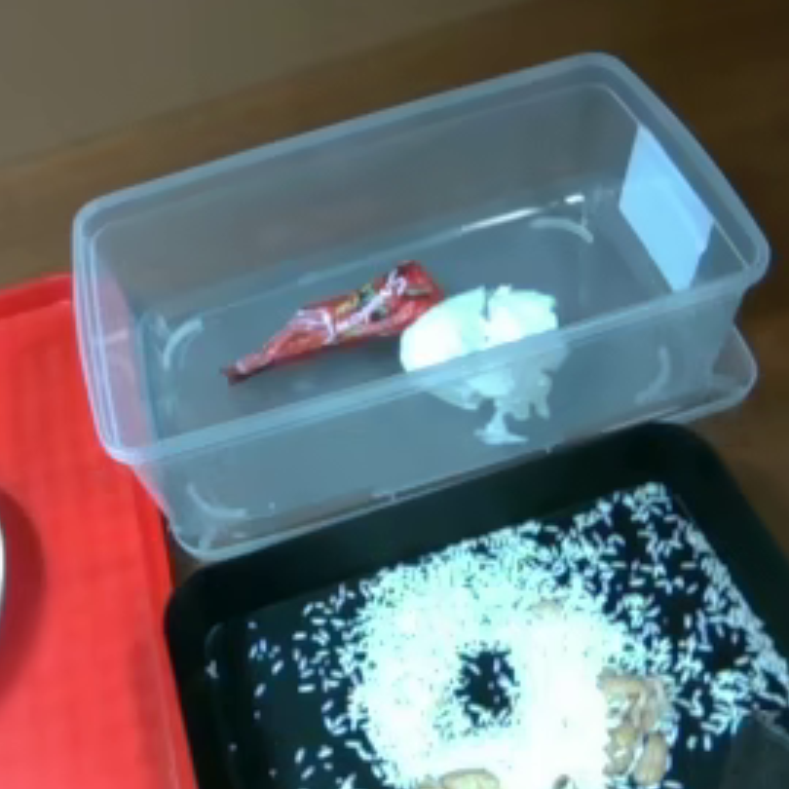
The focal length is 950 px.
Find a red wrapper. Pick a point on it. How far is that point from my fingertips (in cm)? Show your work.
Where the fingertips would meet: at (263, 758), depth ~ 9.5 cm
Red wrapper: at (369, 314), depth ~ 55.1 cm
Ahead = object depth - fingertip depth = 55.1 - 9.5 = 45.6 cm
Right of the fingertips ~ 6.0 cm
Down from the fingertips ~ -9.1 cm
Straight-line distance = sqrt(ahead**2 + right**2 + down**2) = sqrt(45.6**2 + 6.0**2 + (-9.1)**2) = 46.9 cm
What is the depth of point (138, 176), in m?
0.70
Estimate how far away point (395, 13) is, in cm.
71.2
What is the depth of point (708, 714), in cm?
40.4
